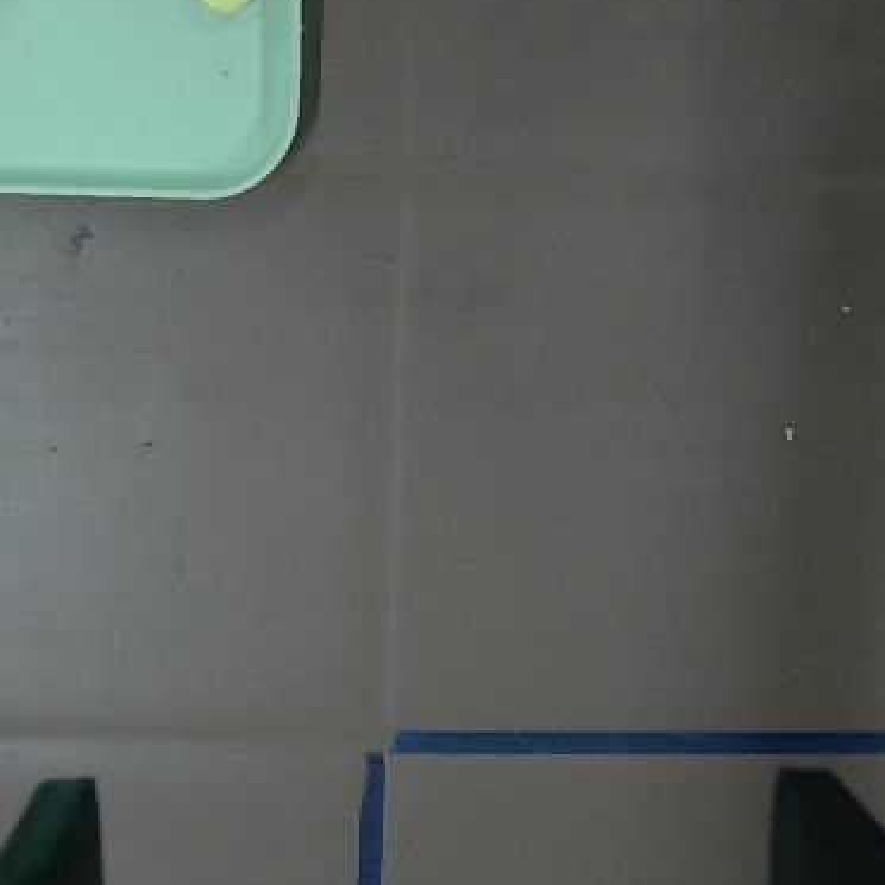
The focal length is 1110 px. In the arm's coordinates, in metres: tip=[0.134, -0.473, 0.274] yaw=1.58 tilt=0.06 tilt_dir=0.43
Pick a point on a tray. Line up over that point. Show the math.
Tray: at (39, 51)
Going straight down, the gripper lands at: (365, 441)
Offset right in the image ≈ -0.115 m
Offset up in the image ≈ 0.147 m
Image right, in the arm's axes = (cos(yaw), sin(yaw)) = (cos(1.58), sin(1.58)) = (-0.009, 1.000)
Image up, in the arm's axes = (-sin(yaw), cos(yaw)) = (-1.000, -0.009)
Move = offset right × image right + offset up × image up = -0.115 × (-0.009, 1.000) + 0.147 × (-1.000, -0.009) = (-0.146, -0.116) m
Target = tip + move = (0.134, -0.473) + (-0.146, -0.116) = (-0.012, -0.589) m
Distance to move = √((-0.146)² + (-0.116)²) = 0.186 m
Lined up already (within 0.02 m)? 0.186 ≥ 0.02, so no
